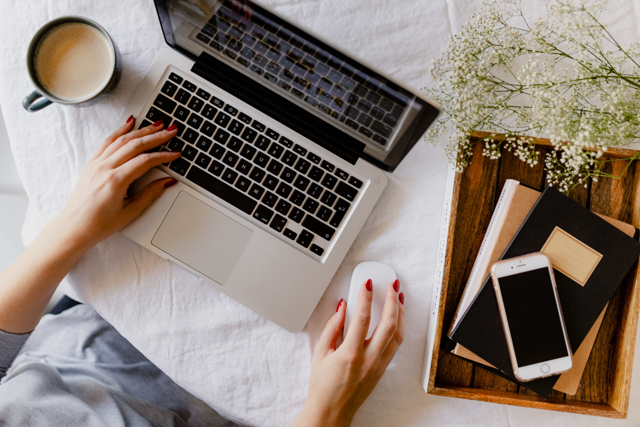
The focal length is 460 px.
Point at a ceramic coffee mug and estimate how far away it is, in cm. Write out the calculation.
Location: (52, 98)
Opposite edges: (22, 100), (117, 47)
Apparent span = √((117 - 22)² + (100 - 47)²) = 109 px
True span ≈ 12.6 cm
Depth = focal length · true span / apparent span = 460 · 12.6 / 109 = 53.2 cm
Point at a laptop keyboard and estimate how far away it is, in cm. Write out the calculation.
Location: (253, 164)
Opposite edges: (153, 95), (339, 224)
Apparent span = √((339 - 153)² + (224 - 95)²) = 226 px
True span ≈ 27.0 cm
Depth = focal length · true span / apparent span = 460 · 27.0 / 226 = 55.0 cm
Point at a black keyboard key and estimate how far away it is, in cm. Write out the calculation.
Location: (221, 190)
Opposite edges: (189, 171), (253, 208)
Apparent span = √((253 - 189)² + (208 - 171)²) = 74 px
True span ≈ 8.9 cm
Depth = focal length · true span / apparent span = 460 · 8.9 / 74 = 55.3 cm
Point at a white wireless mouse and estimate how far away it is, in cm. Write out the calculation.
Location: (379, 291)
Opposite edges: (345, 335), (377, 262)
Apparent span = √((377 - 345)² + (335 - 262)²) = 80 px
True span ≈ 9.9 cm
Depth = focal length · true span / apparent span = 460 · 9.9 / 80 = 56.9 cm
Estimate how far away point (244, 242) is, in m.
0.548
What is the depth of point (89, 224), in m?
0.535
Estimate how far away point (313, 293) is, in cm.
54.9
